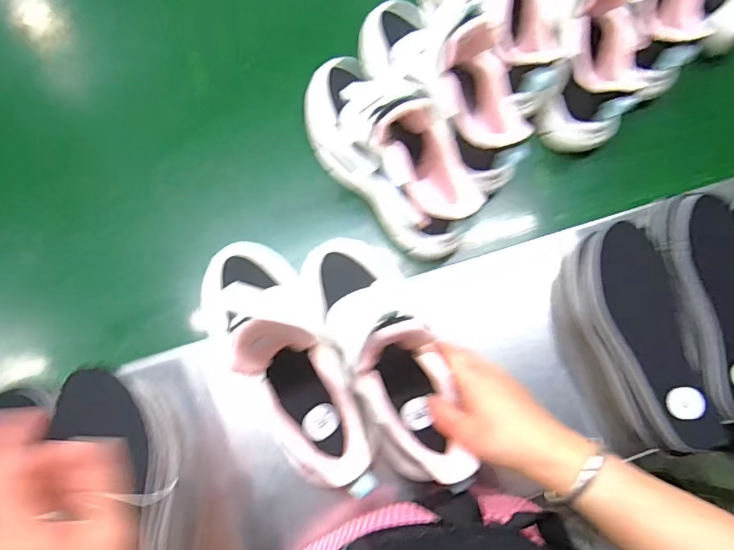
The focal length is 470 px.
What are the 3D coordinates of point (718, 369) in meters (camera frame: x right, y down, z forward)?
(0.317, 0.085, 0.419)

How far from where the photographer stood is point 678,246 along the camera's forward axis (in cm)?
44.8

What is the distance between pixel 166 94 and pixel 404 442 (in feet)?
1.46

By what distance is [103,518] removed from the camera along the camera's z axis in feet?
0.79

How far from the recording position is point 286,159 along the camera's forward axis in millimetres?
539

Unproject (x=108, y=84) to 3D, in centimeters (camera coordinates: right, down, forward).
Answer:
(-27.9, -20.5, 52.7)

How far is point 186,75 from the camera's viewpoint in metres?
0.54

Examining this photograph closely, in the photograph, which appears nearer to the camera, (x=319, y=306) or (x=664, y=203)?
(x=319, y=306)

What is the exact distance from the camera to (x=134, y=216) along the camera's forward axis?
1.700 feet

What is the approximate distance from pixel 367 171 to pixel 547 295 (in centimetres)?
25.2

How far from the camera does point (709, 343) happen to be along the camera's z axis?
0.42 metres

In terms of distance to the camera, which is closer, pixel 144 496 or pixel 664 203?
pixel 144 496

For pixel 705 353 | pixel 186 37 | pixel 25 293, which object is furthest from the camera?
pixel 186 37

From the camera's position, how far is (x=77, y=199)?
52.0cm

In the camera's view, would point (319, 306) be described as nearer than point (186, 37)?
Yes

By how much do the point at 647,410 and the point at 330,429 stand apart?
28.4cm

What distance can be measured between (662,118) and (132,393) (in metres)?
0.66

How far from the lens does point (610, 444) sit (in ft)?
1.51

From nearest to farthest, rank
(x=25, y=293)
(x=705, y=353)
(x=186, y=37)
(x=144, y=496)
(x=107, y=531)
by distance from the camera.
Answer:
1. (x=107, y=531)
2. (x=144, y=496)
3. (x=705, y=353)
4. (x=25, y=293)
5. (x=186, y=37)

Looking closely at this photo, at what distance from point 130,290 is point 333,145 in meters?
0.27

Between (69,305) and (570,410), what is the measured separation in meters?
0.53

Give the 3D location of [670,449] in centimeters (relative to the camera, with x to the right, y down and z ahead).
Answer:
(26.8, 15.4, 40.6)

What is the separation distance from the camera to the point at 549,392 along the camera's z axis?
0.48 m
